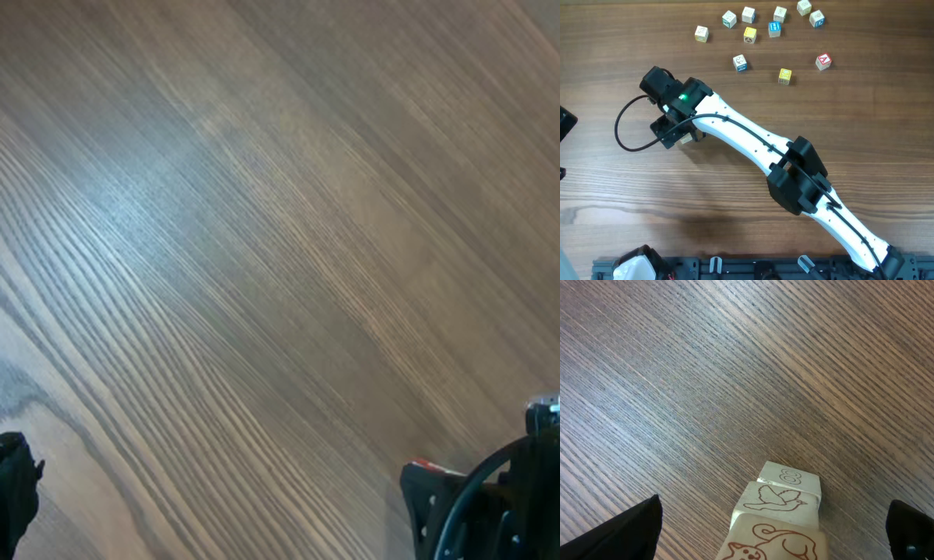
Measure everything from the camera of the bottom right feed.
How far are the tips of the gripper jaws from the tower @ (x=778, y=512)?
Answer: Approx. 0.6 cm
